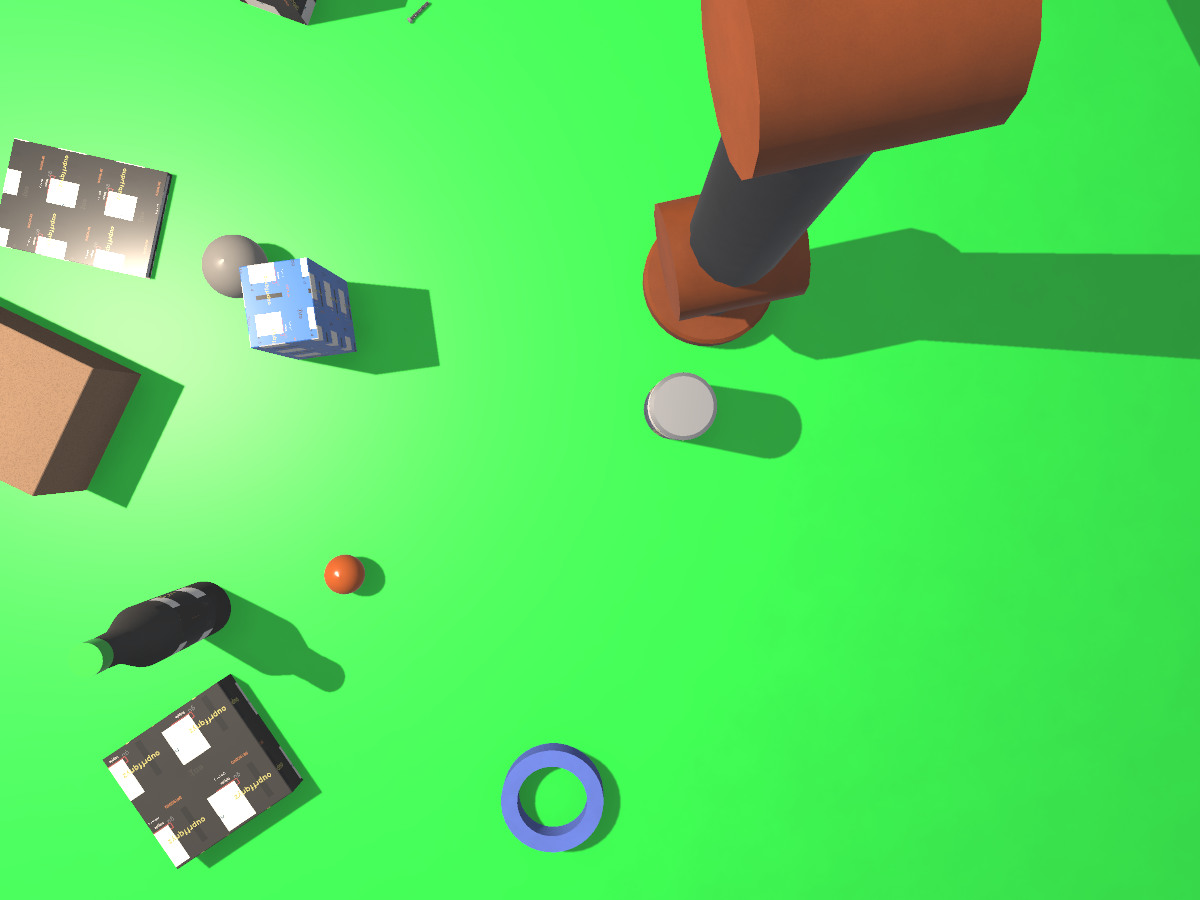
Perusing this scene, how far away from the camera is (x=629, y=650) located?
1002mm

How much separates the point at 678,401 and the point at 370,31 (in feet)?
1.76

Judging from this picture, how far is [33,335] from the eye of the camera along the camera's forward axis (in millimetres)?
920

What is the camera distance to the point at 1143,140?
3.256ft

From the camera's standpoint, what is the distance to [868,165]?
99.3 centimetres

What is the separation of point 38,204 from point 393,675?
2.107 feet

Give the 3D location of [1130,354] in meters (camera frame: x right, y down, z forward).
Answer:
(0.584, -0.105, 0.996)

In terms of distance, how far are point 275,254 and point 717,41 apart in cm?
70.8

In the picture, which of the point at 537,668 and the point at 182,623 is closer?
the point at 182,623

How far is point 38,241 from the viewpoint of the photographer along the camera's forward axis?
98.4 centimetres

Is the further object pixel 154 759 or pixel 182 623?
pixel 154 759

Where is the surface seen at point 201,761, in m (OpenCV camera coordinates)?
(-0.426, 0.333, 0.967)

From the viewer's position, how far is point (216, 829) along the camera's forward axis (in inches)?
38.14

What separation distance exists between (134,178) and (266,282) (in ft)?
0.86

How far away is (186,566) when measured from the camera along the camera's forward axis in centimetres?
100.0

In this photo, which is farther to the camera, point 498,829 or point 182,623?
point 498,829

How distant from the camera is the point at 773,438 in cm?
99.8
